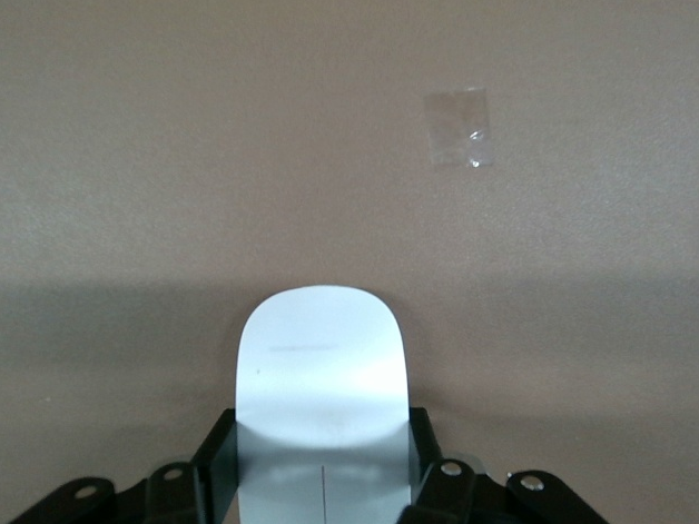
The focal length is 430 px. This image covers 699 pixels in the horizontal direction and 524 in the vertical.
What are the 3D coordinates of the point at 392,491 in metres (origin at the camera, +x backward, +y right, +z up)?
(-0.136, 0.014, -0.073)

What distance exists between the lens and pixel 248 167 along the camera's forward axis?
15.5cm

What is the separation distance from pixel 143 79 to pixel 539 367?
0.178 meters

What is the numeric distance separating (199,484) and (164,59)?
0.141 m

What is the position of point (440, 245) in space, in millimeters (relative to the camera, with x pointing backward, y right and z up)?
(-156, 33, 6)

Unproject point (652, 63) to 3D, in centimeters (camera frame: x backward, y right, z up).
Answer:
(-15.5, 11.0, 7.2)

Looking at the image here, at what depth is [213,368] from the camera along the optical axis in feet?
0.512

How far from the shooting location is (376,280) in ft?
0.512

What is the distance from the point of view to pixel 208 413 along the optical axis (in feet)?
0.513

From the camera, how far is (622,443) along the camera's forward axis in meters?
0.157

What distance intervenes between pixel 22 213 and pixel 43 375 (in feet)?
0.195

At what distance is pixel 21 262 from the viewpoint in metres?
0.155

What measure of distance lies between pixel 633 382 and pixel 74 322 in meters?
0.206

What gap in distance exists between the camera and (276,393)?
0.457ft

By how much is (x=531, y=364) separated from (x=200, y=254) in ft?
0.416

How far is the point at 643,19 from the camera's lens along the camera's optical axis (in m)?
0.155

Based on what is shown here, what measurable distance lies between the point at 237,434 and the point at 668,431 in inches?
6.13

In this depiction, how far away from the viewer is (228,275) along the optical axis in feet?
0.511
